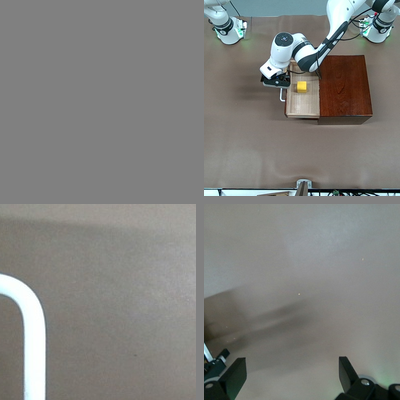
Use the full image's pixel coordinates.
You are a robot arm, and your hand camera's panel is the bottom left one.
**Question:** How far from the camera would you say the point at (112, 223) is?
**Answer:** 0.316 meters

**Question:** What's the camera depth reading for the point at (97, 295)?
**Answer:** 0.308 meters

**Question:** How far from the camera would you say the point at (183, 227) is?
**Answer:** 0.321 meters

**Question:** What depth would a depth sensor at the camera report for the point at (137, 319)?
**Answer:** 0.308 meters

